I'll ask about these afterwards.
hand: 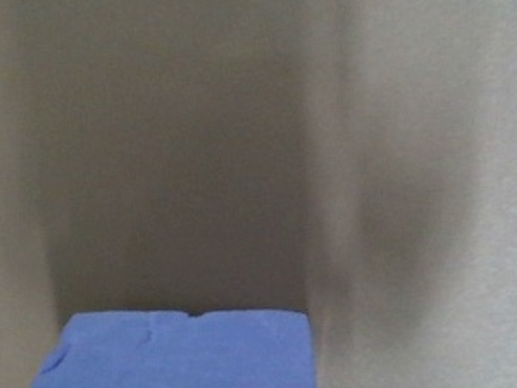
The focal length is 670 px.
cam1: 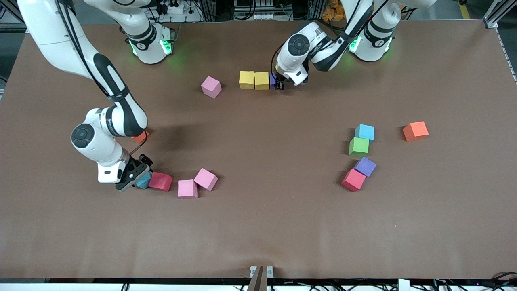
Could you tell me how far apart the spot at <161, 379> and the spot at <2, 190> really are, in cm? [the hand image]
around 7.8 cm

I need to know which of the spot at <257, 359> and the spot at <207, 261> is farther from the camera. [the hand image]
the spot at <207, 261>

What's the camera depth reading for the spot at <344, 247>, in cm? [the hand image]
around 16.0 cm

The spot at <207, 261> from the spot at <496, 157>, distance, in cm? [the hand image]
around 7.2 cm

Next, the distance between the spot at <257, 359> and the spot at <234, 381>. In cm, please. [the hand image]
around 0.9 cm

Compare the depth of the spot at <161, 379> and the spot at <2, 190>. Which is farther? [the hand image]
the spot at <2, 190>

